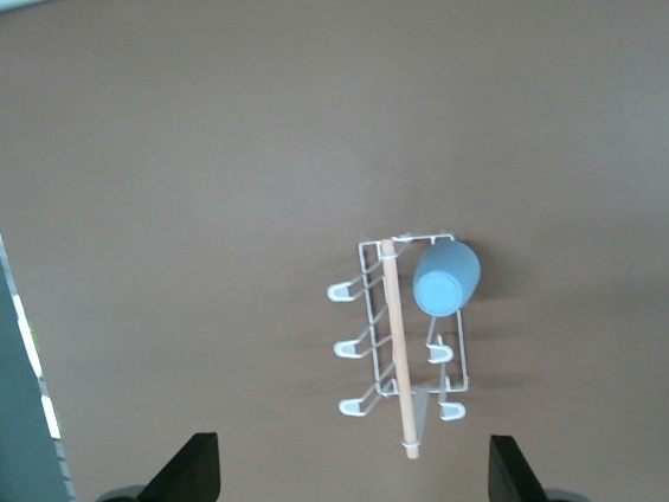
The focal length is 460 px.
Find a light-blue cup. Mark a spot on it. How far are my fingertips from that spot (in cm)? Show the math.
Where the fingertips would meet: at (353, 462), depth ≈ 16.4 cm
Light-blue cup: at (448, 271), depth ≈ 48.9 cm
Forward = object depth − fingertip depth = 48.9 − 16.4 = 32.5 cm
Right of the fingertips ≈ 8.0 cm
Down from the fingertips ≈ -8.1 cm
Total distance = √(forward² + right² + down²) = √(32.5² + 8.0² + (-8.1)²) = 34.4 cm
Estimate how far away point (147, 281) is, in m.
0.733
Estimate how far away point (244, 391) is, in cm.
74.3
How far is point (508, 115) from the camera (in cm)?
59.6
